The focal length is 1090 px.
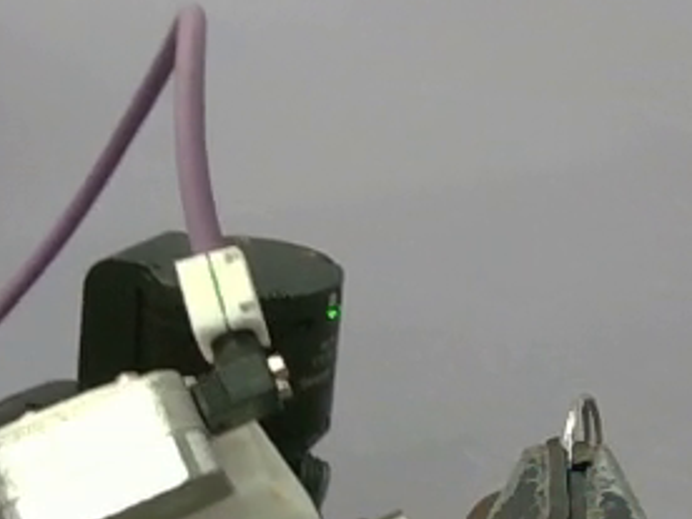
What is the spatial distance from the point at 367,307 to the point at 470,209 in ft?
0.293

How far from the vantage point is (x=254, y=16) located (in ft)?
2.164

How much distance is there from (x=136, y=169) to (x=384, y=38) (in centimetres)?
16.2

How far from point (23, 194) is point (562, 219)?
0.318 m

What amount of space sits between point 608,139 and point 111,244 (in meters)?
0.307

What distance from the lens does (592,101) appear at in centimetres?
67.9

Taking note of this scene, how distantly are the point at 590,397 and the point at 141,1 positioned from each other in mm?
365

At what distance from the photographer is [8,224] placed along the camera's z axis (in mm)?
674

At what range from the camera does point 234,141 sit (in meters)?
0.672

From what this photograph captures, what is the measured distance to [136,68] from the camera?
26.03 inches

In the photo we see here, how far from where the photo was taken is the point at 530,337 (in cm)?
70.6

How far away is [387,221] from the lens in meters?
0.686

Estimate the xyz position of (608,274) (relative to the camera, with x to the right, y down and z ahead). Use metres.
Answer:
(0.173, 0.009, 0.700)

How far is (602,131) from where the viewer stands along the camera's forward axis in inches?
26.90

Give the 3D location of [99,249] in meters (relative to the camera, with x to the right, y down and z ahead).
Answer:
(-0.137, -0.004, 0.673)

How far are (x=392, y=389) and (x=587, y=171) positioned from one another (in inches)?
7.43

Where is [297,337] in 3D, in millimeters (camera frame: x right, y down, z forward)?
(-12, 21, 304)

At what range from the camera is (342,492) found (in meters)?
0.717
